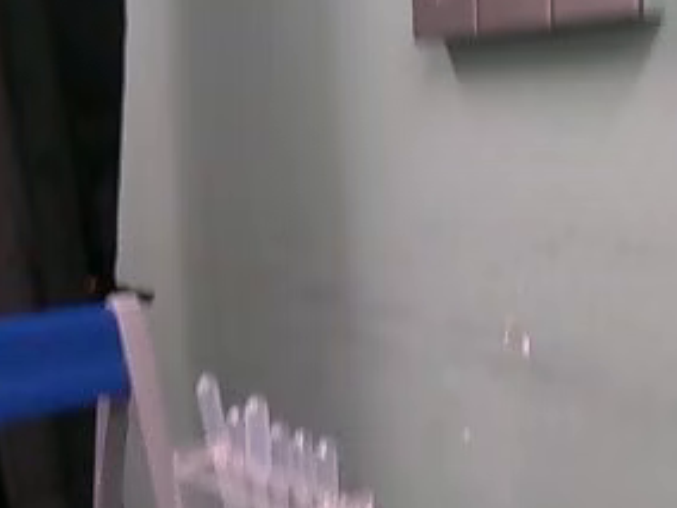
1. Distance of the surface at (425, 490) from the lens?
1041 millimetres
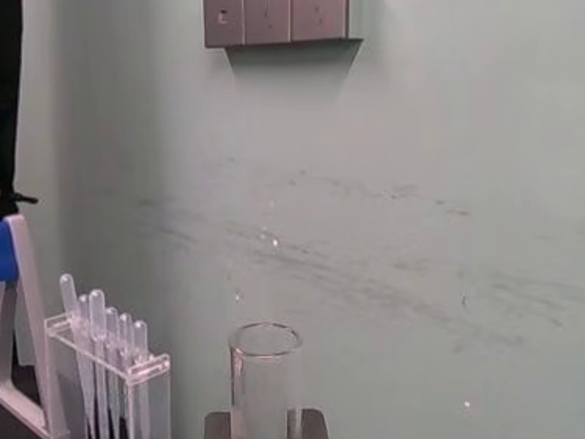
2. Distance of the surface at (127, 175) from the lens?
1185 millimetres
